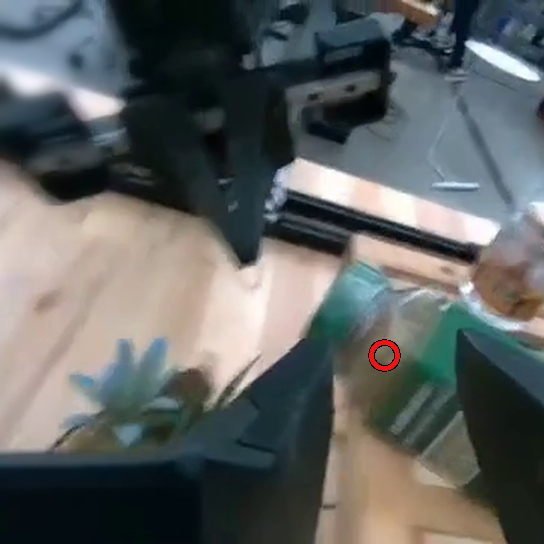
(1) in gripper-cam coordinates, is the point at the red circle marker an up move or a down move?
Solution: Down
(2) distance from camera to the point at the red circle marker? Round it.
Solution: 6 inches
